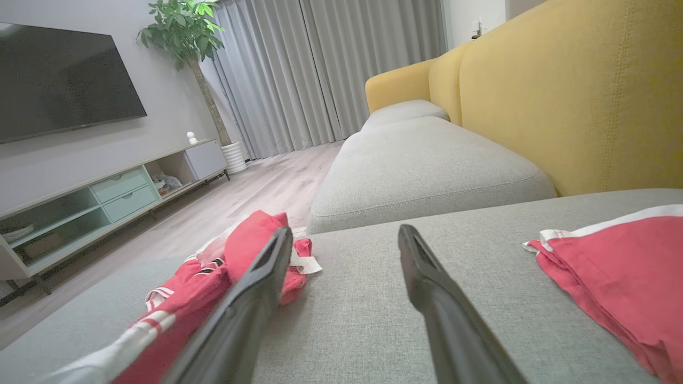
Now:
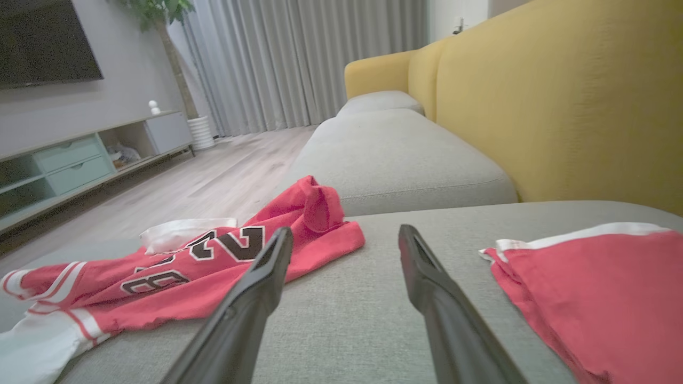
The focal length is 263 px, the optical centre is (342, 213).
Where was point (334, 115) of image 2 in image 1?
[358, 129]
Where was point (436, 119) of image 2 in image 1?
[462, 123]
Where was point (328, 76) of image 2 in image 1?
[350, 93]
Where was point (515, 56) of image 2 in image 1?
[539, 54]
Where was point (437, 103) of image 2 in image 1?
[462, 108]
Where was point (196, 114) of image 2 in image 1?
[229, 141]
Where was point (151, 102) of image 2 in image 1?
[189, 133]
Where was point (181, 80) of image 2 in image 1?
[214, 110]
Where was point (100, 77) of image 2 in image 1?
[144, 114]
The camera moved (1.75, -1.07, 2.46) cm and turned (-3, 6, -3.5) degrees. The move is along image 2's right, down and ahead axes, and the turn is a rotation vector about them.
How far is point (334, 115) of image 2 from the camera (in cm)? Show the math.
Match in image 1: (358, 129)
Lens distortion: small
Corrected for the turn = (358, 129) rotated by (3, -6, 3.5) degrees = (336, 114)
Disparity in x = 336 - 334 = 2 px, too small to triangulate
Depth by eye: about 350.5 cm
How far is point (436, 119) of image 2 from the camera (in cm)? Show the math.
Match in image 1: (462, 123)
Lens distortion: small
Corrected for the turn = (462, 123) rotated by (3, -6, 3.5) degrees = (437, 118)
Disparity in x = 437 - 436 = 1 px, too small to triangulate
Depth by eye: about 145.0 cm
